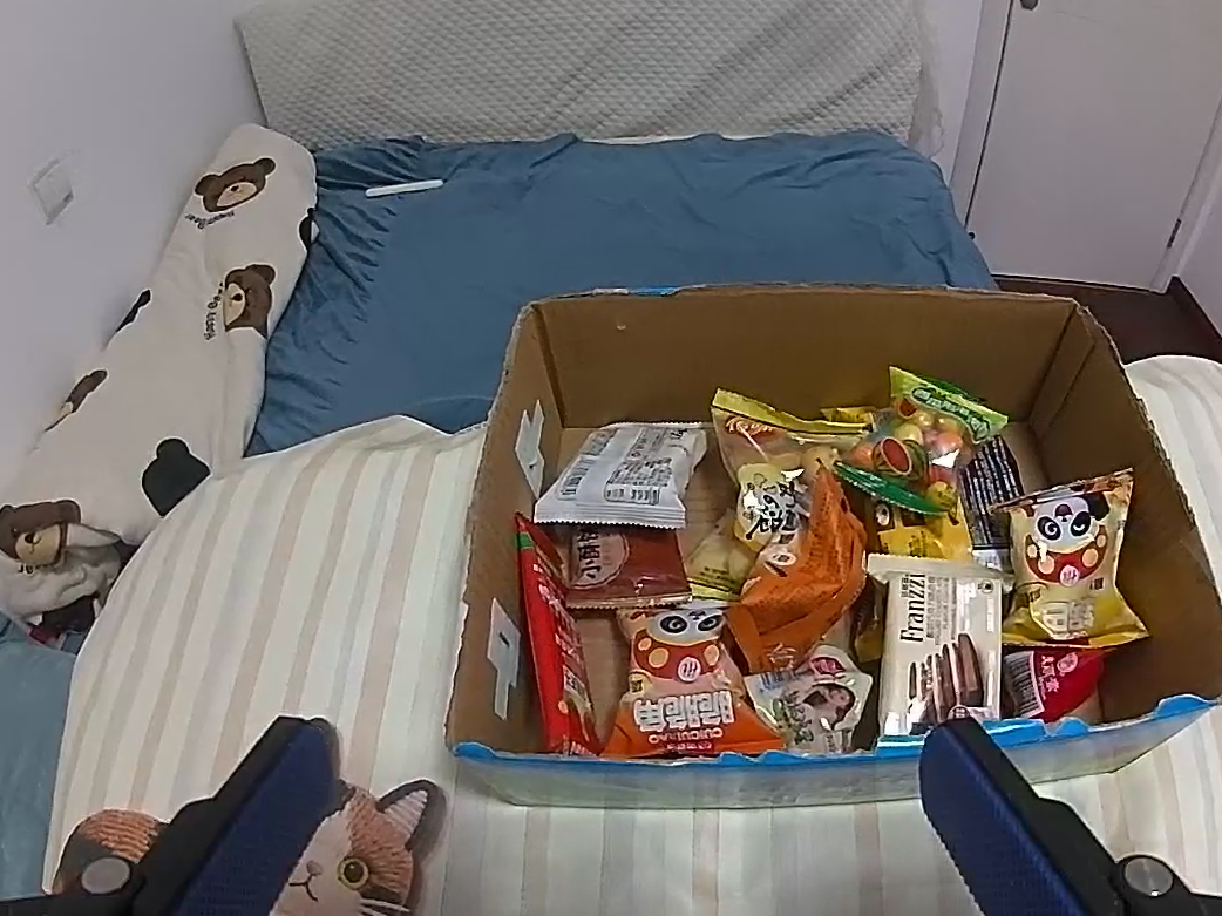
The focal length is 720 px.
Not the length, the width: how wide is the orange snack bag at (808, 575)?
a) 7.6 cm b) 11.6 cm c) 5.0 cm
c) 5.0 cm
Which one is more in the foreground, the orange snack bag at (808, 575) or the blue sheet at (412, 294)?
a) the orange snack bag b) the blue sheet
a) the orange snack bag
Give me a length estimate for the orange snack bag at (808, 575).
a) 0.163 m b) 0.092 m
b) 0.092 m
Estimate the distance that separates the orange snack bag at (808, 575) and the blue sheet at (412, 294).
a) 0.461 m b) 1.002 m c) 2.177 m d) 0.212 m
b) 1.002 m
